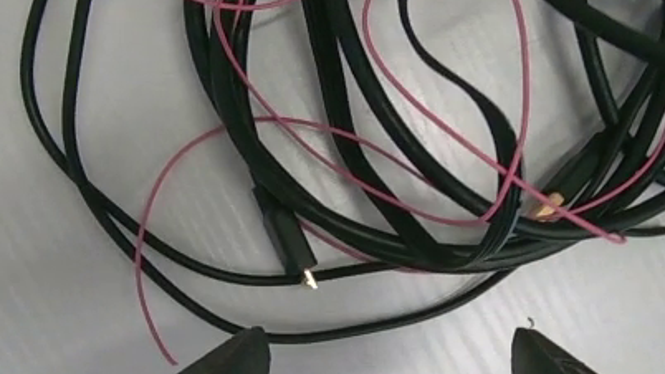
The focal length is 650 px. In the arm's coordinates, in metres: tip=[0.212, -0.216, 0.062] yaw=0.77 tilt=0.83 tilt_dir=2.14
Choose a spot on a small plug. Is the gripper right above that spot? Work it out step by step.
Small plug: at (296, 255)
Where the gripper would land: (336, 325)
Error right in the picture ~ -0.012 m
Error up in the picture ~ 0.021 m
Picture right, in the arm's axes = (cos(yaw), sin(yaw)) = (cos(0.77), sin(0.77)) = (0.718, 0.696)
Picture up, in the arm's axes = (-sin(yaw), cos(yaw)) = (-0.696, 0.718)
Move = error right * picture right + error up * picture up = -0.012 * (0.718, 0.696) + 0.021 * (-0.696, 0.718) = (-0.023, 0.007) m
Goal = tip + move = (0.212, -0.216) + (-0.023, 0.007) = (0.189, -0.209) m
Length of the move = sqrt((-0.023)**2 + 0.007**2) = 0.024 m
Lined up (within 0.02 m)? 0.024 >= 0.02, so no
